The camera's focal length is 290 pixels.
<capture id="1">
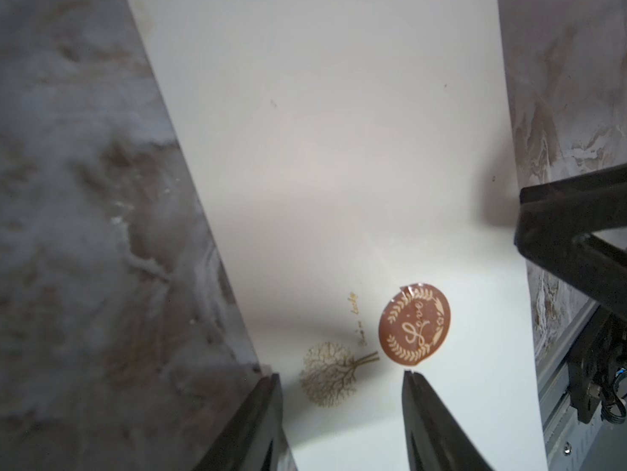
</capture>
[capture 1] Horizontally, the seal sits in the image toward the right.
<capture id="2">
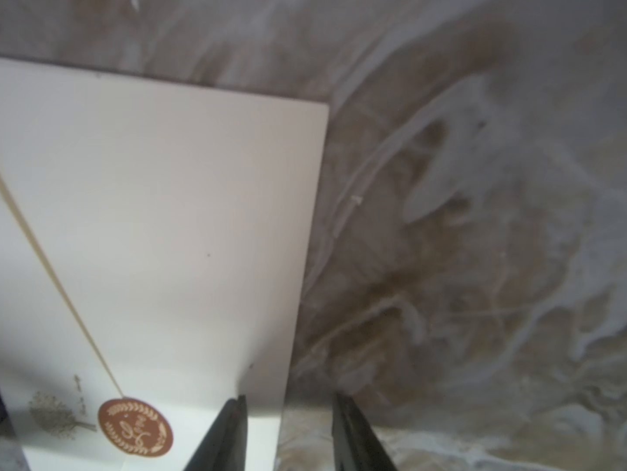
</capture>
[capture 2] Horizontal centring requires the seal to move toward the right.
